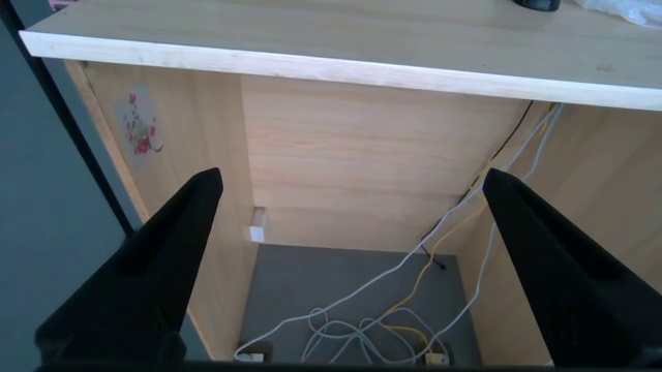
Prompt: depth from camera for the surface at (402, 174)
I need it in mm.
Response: about 970 mm

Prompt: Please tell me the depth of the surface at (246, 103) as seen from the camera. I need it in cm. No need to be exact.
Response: about 80 cm

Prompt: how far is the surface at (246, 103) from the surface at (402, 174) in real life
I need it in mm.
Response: about 459 mm

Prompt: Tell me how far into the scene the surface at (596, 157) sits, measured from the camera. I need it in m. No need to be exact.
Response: about 0.68 m

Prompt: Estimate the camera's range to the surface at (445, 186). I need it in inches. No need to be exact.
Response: about 39 in

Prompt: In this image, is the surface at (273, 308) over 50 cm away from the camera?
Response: yep

